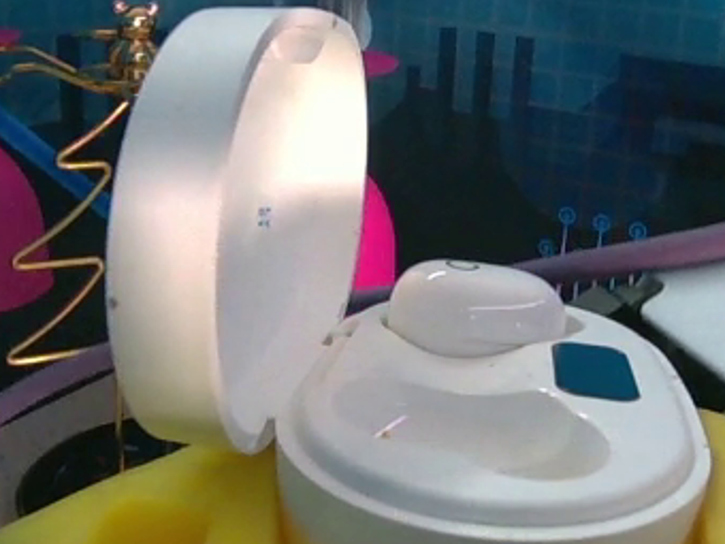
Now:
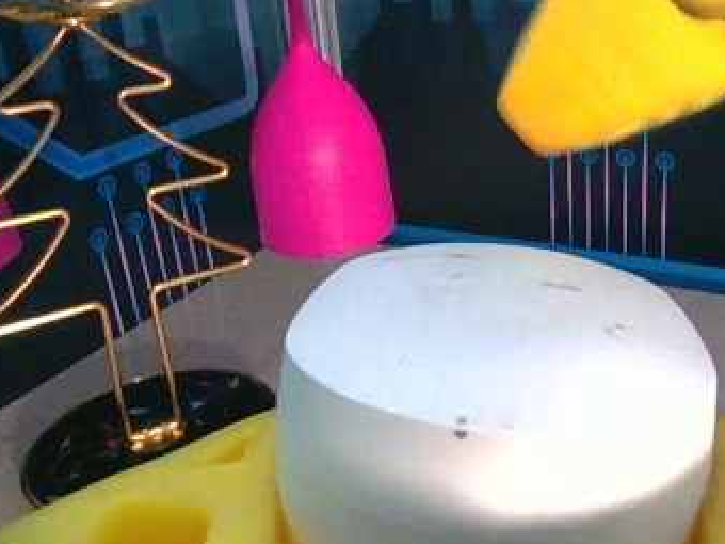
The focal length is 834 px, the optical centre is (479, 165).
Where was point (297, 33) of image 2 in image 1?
hidden
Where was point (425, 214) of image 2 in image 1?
hidden
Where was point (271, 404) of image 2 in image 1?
hidden
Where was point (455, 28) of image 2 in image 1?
[473, 122]
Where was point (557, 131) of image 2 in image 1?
moved
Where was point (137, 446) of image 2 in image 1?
hidden
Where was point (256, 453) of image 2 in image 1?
on the gripper
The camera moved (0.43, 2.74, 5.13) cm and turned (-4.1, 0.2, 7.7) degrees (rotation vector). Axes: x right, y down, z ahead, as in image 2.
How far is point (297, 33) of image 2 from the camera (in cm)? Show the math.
In image 1: hidden, so can't triangulate
Depth by eye: about 46.2 cm
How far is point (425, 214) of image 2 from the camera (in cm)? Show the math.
In image 1: hidden, so can't triangulate
Depth by eye: about 88.9 cm
